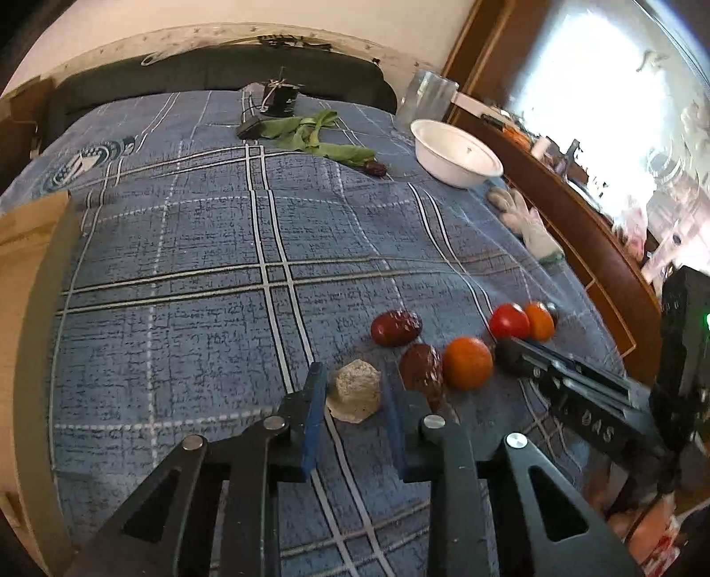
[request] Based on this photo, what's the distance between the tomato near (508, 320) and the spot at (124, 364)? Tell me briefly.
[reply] ~24.6 cm
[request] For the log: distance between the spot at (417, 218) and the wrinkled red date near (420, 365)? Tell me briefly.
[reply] Close to 16.3 cm.
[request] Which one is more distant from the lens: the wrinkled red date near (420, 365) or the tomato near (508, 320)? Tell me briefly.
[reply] the tomato
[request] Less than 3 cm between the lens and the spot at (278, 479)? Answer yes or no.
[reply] no
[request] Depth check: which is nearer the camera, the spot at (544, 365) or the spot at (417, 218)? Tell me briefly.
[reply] Should be the spot at (544, 365).
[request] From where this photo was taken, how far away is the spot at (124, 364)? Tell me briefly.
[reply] Approximately 10.0 cm.
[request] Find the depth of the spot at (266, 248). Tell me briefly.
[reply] 17.5 cm.
